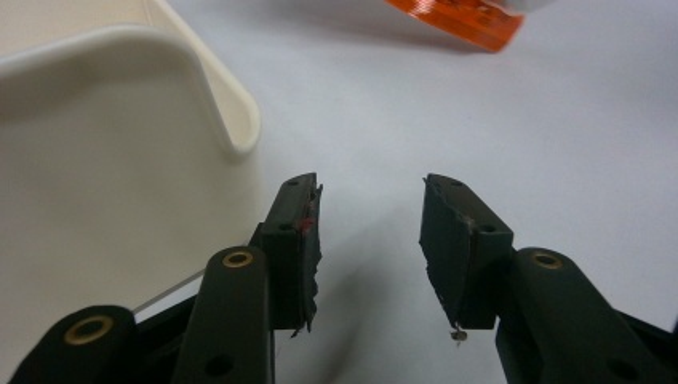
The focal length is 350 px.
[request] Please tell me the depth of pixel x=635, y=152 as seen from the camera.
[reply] Approximately 17.2 centimetres
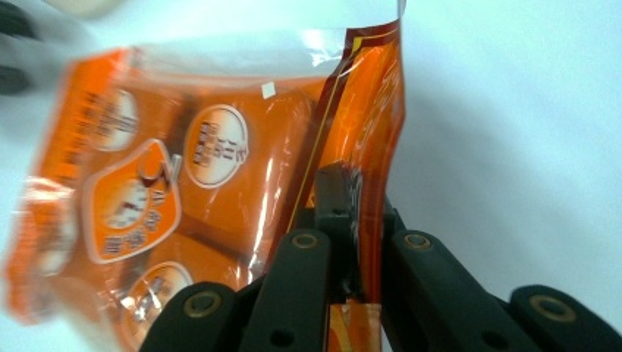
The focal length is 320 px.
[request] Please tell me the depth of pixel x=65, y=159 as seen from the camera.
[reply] Approximately 19.1 centimetres
